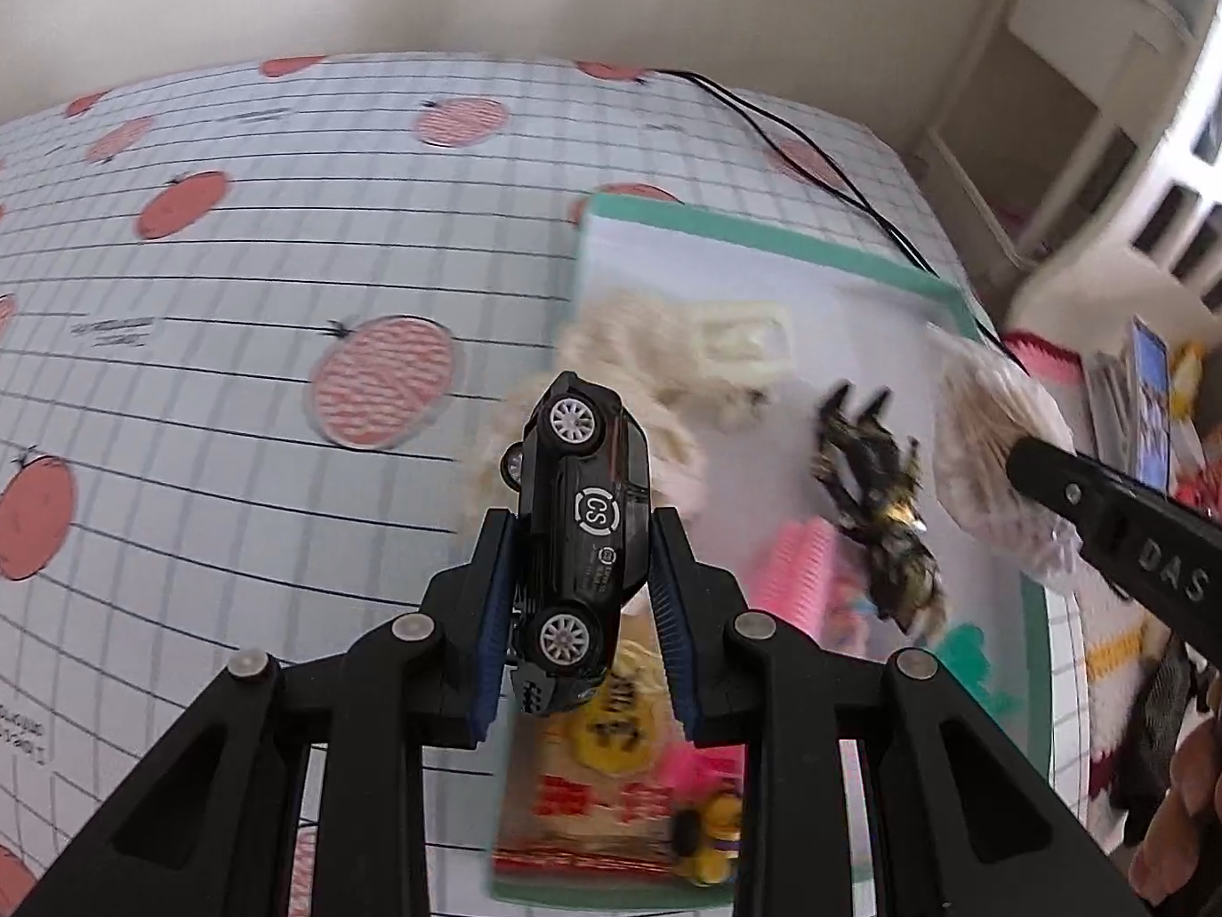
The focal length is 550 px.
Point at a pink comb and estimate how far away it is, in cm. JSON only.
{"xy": [796, 564], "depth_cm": 17.1}
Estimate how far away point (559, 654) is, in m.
0.096
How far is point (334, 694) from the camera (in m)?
0.065
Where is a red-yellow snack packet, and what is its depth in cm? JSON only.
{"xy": [613, 786], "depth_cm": 12.8}
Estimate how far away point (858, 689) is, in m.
0.064
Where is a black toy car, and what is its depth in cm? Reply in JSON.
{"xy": [579, 548], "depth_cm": 10.2}
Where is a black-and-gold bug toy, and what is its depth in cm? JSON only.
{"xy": [880, 503], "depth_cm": 18.3}
